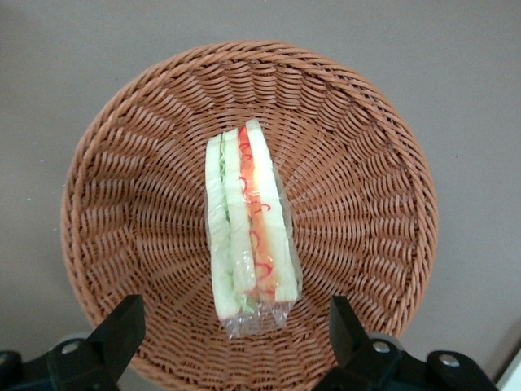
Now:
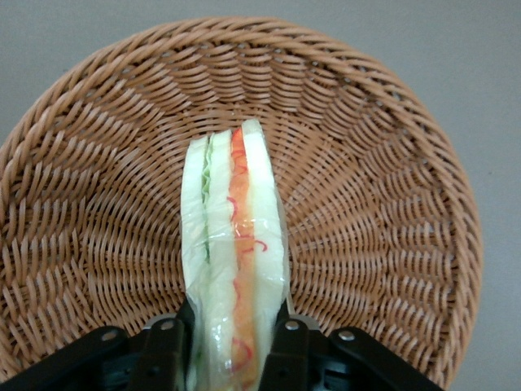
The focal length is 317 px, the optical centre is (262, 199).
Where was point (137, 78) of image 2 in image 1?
[175, 87]
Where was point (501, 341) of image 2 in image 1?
[464, 293]
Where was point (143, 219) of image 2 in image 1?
[178, 194]
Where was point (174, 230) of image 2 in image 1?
[202, 202]
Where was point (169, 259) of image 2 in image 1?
[199, 225]
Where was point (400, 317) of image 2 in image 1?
[379, 270]
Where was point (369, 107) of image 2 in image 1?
[351, 106]
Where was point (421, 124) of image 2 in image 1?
[390, 119]
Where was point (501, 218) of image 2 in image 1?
[466, 194]
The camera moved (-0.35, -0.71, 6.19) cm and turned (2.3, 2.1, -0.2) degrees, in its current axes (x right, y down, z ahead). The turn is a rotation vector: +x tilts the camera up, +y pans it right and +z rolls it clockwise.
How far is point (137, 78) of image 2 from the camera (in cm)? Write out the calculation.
Match in image 1: (175, 87)
Lens distortion: small
Corrected for the turn = (175, 87) rotated by (-2.3, -2.1, 0.2) degrees = (164, 100)
Disparity in x = 164 - 137 = 27 px
Pixels from centre = 164 - 262 = -98 px
Depth = (focal length * move right - pixels from centre * move ahead) / disparity = (317 * (-0.35) - (-98) * 6.19) / 27 = (-110.95 - (-606.62)) / 27 = 495.67 / 27 = 18.4 cm
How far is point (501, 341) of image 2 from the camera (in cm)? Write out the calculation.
Match in image 1: (464, 293)
Lens distortion: small
Corrected for the turn = (464, 293) rotated by (-2.3, -2.1, 0.2) degrees = (450, 305)
Disparity in x = 450 - 501 = -51 px
Pixels from centre = 450 - 262 = 188 px
Depth = (focal length * move right - pixels from centre * move ahead) / disparity = (317 * (-0.35) - 188 * 6.19) / (-51) = (-110.95 - 1163.72) / (-51) = -1274.67 / (-51) = 25.0 cm
